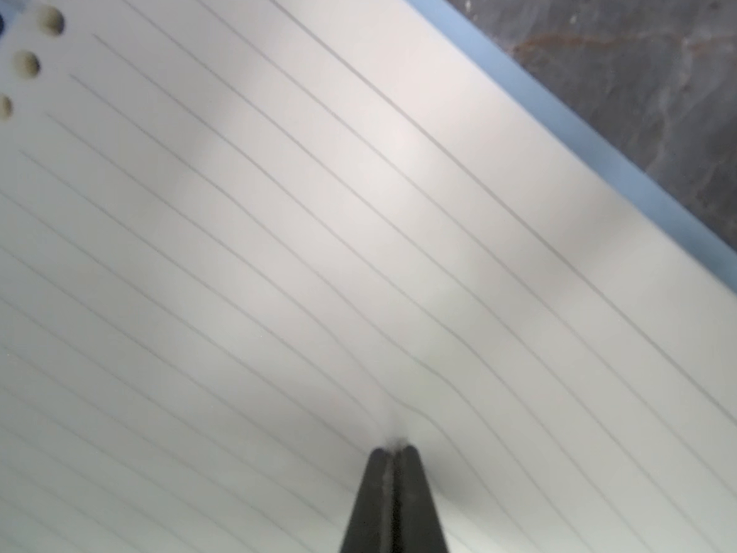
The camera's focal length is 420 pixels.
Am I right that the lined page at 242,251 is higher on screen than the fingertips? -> yes
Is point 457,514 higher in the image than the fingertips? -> no
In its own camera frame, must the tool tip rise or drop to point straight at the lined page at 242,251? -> up
